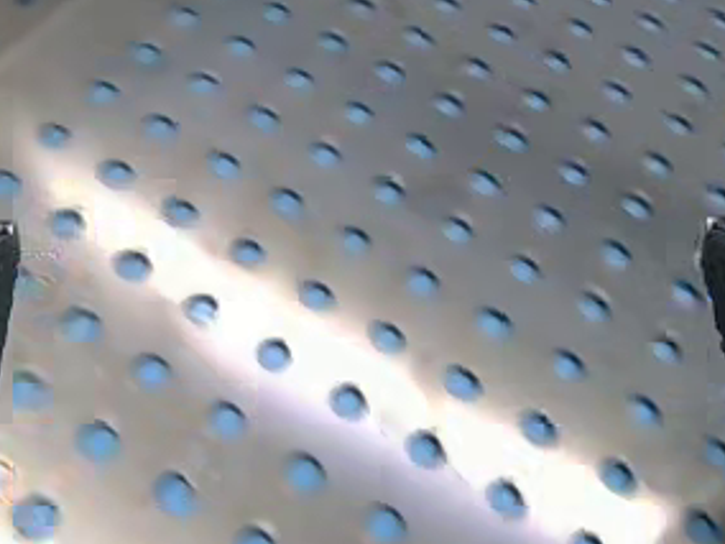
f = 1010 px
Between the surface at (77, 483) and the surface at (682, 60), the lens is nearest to the surface at (77, 483).
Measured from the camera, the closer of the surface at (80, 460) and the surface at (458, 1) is the surface at (80, 460).
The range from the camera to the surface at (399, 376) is 20.3 centimetres.
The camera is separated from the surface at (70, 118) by 21.4 centimetres.
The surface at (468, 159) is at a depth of 23.9 centimetres.
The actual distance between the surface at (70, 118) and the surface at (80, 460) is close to 7.7 centimetres.
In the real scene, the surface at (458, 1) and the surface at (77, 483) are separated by 16.1 centimetres, point to point.
